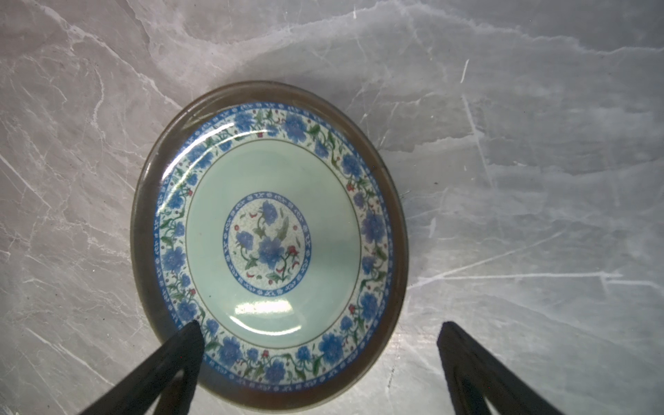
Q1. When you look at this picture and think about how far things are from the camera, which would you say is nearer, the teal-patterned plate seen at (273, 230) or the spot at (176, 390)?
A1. the spot at (176, 390)

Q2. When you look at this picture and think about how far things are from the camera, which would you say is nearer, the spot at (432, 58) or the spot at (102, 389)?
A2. the spot at (432, 58)

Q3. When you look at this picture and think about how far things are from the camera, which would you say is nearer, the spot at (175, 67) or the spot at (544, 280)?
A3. the spot at (544, 280)

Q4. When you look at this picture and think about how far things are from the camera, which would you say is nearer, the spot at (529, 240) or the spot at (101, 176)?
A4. the spot at (529, 240)

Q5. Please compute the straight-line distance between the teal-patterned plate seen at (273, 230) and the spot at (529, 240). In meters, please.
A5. 0.141 m

